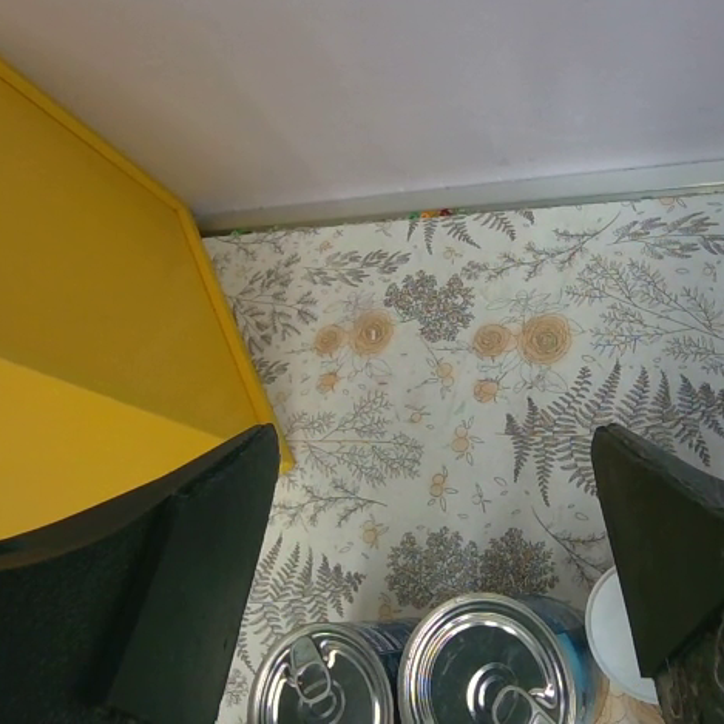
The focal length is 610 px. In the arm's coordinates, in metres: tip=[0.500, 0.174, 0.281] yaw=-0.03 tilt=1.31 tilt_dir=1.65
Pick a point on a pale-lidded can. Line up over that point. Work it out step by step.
Pale-lidded can: at (493, 658)
Going straight down, the gripper lands at: (603, 549)
Offset right in the picture ≈ -0.040 m
Offset up in the picture ≈ -0.057 m
Picture right, in the arm's axes = (cos(yaw), sin(yaw)) = (cos(-0.03), sin(-0.03)) = (1.000, -0.030)
Picture up, in the arm's axes = (-sin(yaw), cos(yaw)) = (0.030, 1.000)
Move = offset right × picture right + offset up × picture up = -0.040 × (1.000, -0.030) + (-0.057) × (0.030, 1.000) = (-0.042, -0.056) m
Target = tip + move = (0.500, 0.174) + (-0.042, -0.056) = (0.458, 0.118) m
Length of the move = √((-0.042)² + (-0.056)²) = 0.070 m
Lined up already (within 0.02 m)? 0.070 ≥ 0.02, so no
